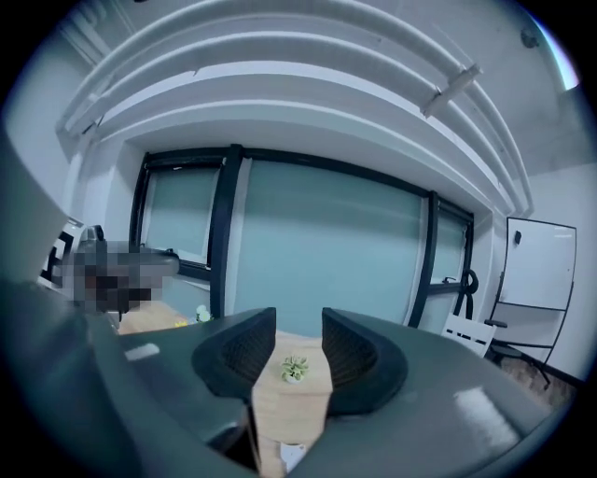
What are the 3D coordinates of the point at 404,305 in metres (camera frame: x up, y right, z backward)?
(-0.621, 0.987, -1.049)

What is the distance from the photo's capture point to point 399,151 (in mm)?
636

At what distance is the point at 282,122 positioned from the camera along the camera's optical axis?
58.6cm

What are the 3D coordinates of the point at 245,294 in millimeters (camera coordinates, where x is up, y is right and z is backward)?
(-404, -383, -947)

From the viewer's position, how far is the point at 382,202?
1.004 meters

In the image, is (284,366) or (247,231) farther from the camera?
(247,231)

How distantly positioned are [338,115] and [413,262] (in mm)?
1287

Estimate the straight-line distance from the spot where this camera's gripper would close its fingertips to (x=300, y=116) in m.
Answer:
0.835

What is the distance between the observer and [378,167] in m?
0.873

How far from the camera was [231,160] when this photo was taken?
31.66 inches

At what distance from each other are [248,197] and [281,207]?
24.2 cm

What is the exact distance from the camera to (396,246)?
1.023 meters

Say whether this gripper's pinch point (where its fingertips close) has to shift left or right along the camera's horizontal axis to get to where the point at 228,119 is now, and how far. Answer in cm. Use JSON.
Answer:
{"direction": "left", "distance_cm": 35.9}

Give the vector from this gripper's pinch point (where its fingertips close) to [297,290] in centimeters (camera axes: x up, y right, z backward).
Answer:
(-31.8, -0.2, -86.1)

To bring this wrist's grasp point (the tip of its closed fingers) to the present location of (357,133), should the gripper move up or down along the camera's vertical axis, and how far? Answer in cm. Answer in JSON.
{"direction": "up", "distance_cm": 62.0}

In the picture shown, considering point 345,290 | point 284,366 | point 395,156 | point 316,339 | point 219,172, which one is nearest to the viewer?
point 284,366

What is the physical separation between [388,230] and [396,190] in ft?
1.167

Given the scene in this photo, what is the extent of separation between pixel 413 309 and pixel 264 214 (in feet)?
5.076

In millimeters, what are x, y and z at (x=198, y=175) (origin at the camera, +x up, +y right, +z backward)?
(480, -750, -864)

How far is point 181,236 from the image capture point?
2.901 feet

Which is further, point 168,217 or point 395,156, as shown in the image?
point 168,217

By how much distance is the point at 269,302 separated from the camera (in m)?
0.957

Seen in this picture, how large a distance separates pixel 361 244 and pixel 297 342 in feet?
2.565

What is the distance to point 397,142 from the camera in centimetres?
63.4

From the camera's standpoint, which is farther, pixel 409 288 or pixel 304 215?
pixel 409 288

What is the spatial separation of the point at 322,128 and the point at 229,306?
4.228 ft

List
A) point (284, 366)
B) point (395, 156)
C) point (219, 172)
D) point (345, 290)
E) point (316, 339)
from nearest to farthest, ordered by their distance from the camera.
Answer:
point (284, 366) → point (316, 339) → point (395, 156) → point (219, 172) → point (345, 290)
